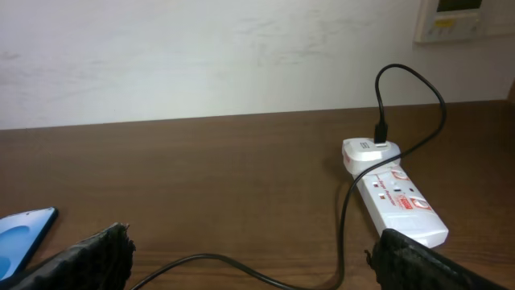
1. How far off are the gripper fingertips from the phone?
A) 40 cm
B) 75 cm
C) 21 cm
A) 40 cm
